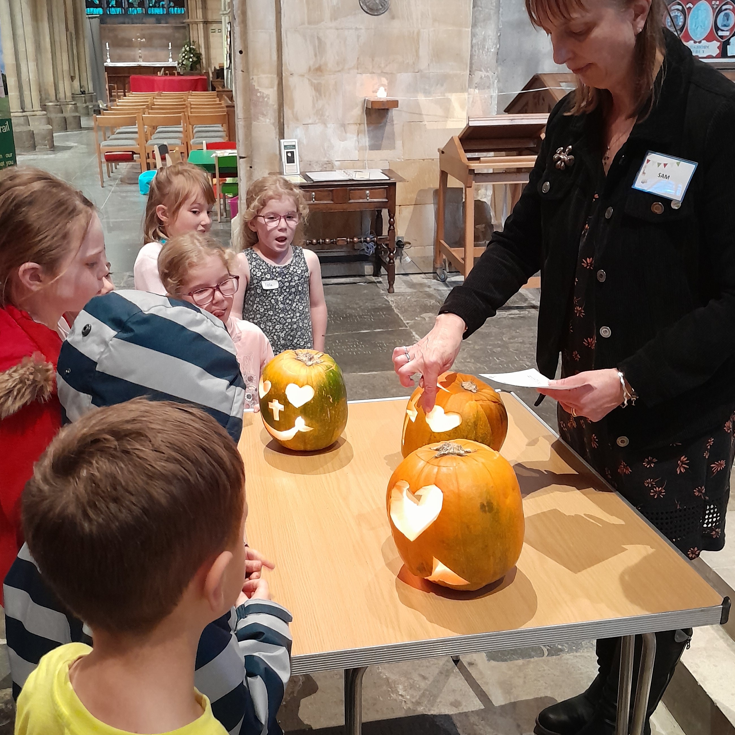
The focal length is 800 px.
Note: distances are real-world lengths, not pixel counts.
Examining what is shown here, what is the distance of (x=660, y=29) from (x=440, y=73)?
569 centimetres

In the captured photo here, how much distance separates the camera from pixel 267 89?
269 inches

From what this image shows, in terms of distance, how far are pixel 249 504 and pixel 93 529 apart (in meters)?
0.83

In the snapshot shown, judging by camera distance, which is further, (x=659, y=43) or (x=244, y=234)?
(x=244, y=234)

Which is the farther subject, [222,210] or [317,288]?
[222,210]

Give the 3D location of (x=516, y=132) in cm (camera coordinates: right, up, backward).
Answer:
(128, 201, -689)

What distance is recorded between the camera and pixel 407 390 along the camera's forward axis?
445 centimetres

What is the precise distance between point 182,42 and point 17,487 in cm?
2712

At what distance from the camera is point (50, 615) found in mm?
1211

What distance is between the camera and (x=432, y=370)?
1756mm

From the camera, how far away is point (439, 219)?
23.8 ft

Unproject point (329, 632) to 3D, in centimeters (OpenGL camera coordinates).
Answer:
(-6, -43, -129)

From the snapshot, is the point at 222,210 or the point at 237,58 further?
the point at 222,210

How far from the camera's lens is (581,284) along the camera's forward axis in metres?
1.79

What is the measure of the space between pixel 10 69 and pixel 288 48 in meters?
11.1

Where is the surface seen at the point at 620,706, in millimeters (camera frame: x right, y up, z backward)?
(535, -718, -1708)

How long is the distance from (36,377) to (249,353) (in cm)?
144

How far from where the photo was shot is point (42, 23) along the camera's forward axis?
55.1 ft

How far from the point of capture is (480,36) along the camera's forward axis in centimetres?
722

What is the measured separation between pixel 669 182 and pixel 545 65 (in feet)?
22.1

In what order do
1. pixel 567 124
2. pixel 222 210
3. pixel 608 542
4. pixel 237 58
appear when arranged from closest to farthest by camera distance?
pixel 608 542, pixel 567 124, pixel 237 58, pixel 222 210

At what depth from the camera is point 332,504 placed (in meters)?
1.69

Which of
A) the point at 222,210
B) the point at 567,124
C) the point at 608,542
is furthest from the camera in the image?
the point at 222,210
